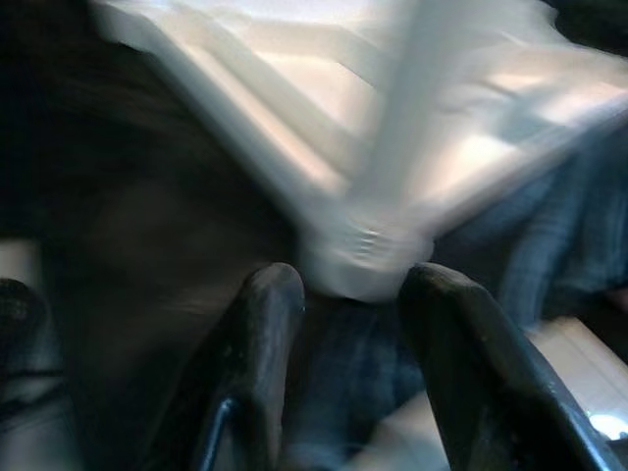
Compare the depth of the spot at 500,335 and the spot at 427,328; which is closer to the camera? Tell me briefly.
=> Closer: the spot at 500,335
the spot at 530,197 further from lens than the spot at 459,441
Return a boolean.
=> true
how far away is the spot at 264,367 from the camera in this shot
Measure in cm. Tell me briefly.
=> It's 6.3 centimeters away.
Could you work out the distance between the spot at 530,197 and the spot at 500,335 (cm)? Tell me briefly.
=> Looks like 24.4 centimeters.
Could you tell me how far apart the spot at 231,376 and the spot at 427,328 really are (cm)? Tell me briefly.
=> My estimate is 4.3 centimeters.
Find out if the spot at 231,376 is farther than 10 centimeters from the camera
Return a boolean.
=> false
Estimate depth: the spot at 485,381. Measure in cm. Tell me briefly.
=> 6.3 centimeters or so.
